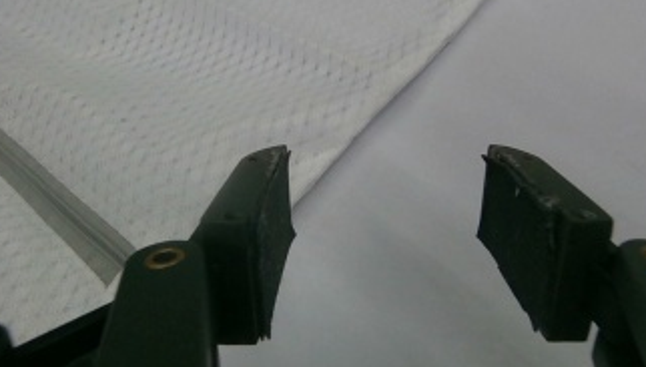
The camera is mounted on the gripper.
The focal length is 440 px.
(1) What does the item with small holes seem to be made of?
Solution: It seems to be made of mesh fabric.
(2) So how far away from us is the spot at pixel (29, 189) in this picture?
Solution: 18.2 centimeters
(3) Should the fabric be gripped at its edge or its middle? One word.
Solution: Edge
(4) Camera-to-spot at pixel (187, 47) range?
Solution: 20.3 centimeters
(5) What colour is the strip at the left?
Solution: The strip at the left is grey.
